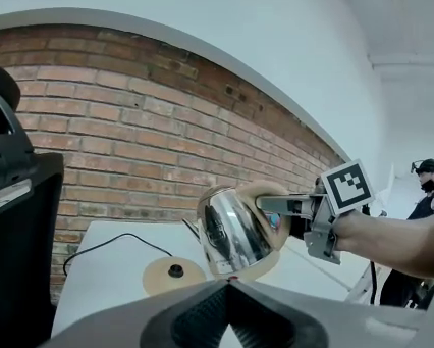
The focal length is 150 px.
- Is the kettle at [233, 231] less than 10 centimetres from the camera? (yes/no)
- No.
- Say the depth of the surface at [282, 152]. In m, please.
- Around 0.892 metres.
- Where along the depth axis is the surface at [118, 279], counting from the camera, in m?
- Around 0.273 metres.
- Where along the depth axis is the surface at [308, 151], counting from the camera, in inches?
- Looks like 40.0 inches.
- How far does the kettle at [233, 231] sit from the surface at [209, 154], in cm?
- Around 46.7 centimetres, point to point.
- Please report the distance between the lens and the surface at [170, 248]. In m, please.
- It's 0.458 metres away.
